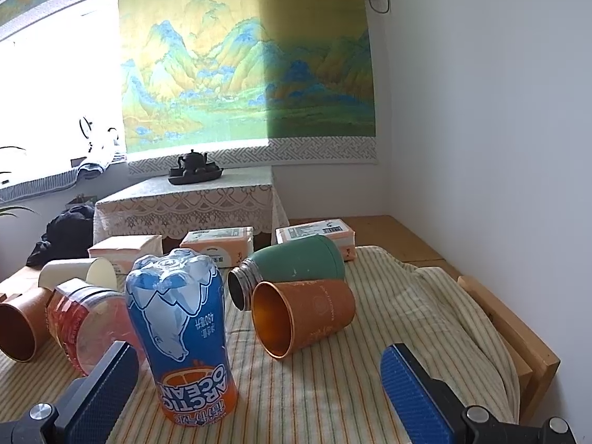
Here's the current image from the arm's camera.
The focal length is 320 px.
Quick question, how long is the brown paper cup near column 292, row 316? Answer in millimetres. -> about 100 millimetres
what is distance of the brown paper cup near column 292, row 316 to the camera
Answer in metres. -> about 0.266 metres
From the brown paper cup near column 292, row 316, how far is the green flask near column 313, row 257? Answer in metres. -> about 0.103 metres
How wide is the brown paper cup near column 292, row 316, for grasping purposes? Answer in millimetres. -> about 59 millimetres
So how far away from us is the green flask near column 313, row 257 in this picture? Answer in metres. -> about 0.351 metres
